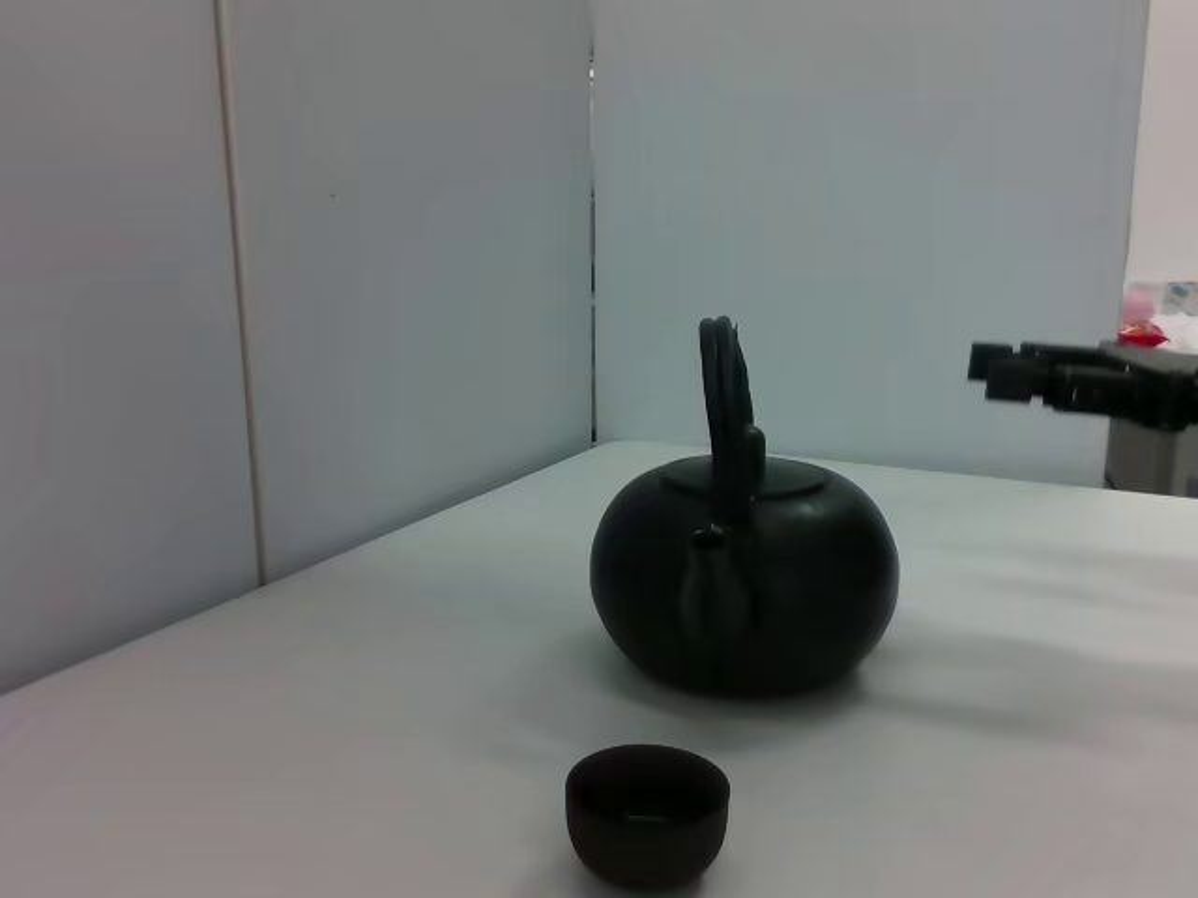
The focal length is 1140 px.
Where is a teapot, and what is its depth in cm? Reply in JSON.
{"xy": [747, 579], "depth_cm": 43.4}
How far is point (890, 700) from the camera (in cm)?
47.2
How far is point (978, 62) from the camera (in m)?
0.785
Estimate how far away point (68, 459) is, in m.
0.514
